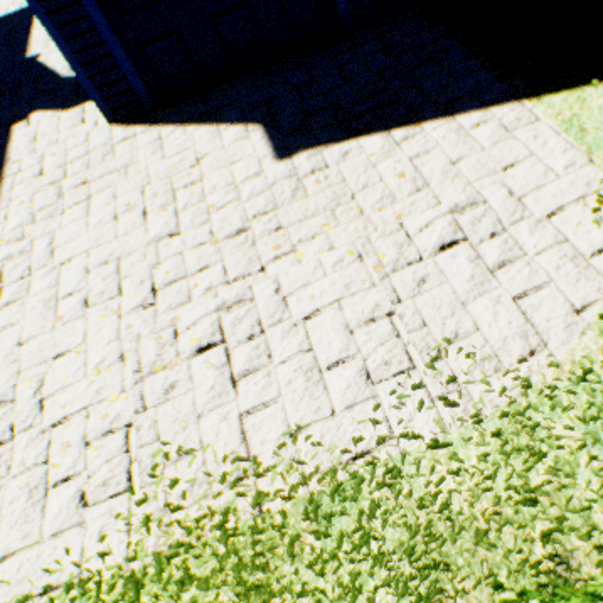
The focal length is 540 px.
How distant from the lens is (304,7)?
9.03 metres

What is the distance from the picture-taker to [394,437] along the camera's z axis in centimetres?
393

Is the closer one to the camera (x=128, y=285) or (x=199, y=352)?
(x=199, y=352)

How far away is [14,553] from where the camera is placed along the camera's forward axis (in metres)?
4.44

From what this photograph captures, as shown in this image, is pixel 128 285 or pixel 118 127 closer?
pixel 128 285

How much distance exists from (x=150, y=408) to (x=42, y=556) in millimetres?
1402

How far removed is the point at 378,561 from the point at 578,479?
1447mm

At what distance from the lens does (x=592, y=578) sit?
2752mm

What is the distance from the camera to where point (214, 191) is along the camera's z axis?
721 cm

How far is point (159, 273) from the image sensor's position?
640 centimetres

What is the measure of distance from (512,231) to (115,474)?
413 cm

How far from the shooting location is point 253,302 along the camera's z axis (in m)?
5.54

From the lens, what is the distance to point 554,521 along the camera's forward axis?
305cm

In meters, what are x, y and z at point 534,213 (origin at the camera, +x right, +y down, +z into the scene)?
(2.25, -0.84, 5.07)

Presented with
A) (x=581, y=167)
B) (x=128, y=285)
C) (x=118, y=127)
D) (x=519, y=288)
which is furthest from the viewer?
(x=118, y=127)

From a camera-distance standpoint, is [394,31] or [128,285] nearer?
[128,285]

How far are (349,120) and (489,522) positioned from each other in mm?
5577

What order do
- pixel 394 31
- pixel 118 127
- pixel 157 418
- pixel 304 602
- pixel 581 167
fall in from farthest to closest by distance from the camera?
1. pixel 118 127
2. pixel 394 31
3. pixel 581 167
4. pixel 157 418
5. pixel 304 602

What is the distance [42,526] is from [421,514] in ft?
10.2

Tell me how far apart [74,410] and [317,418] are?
2.44m

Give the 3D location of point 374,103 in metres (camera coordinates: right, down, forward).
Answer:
(1.02, -2.52, 7.43)

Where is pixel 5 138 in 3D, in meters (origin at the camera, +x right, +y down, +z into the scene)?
(-4.77, -2.56, 10.47)

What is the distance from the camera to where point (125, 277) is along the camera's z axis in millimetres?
6567
